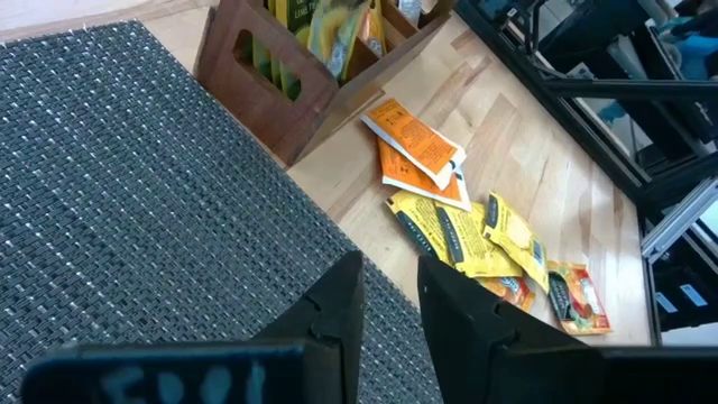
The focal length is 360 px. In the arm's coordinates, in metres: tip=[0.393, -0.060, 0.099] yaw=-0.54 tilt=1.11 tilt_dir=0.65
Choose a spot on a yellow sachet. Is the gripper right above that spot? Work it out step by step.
Yellow sachet: pixel (507, 230)
Where the gripper would land: (272, 337)
Offset right in the image: about 0.174 m
Offset up in the image: about 0.107 m
Image right, in the arm's axes = (cos(yaw), sin(yaw)) = (cos(-0.54), sin(-0.54)) = (0.858, -0.514)
Image up, in the arm's axes = (-sin(yaw), cos(yaw)) = (0.514, 0.858)
Move = offset right * image right + offset up * image up = 0.174 * (0.858, -0.514) + 0.107 * (0.514, 0.858) = (0.204, 0.002) m
Goal = tip + move = (0.393, -0.060) + (0.204, 0.002) = (0.597, -0.058) m
Distance to move = sqrt(0.204^2 + 0.002^2) = 0.204 m
Lined up (within 0.02 m)? 0.204 >= 0.02, so no
